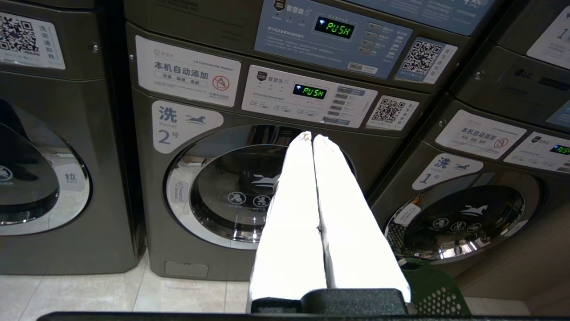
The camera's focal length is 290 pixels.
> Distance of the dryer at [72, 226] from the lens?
0.871 m.
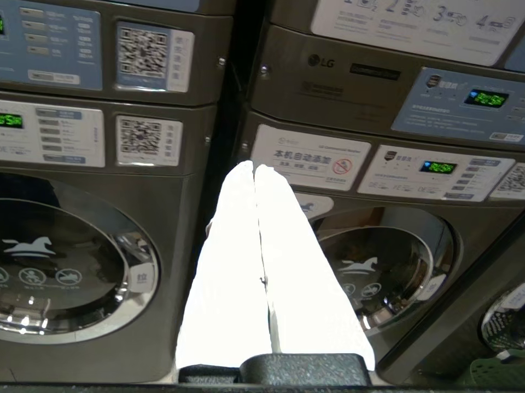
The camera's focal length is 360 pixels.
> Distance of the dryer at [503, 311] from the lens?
0.971 m.
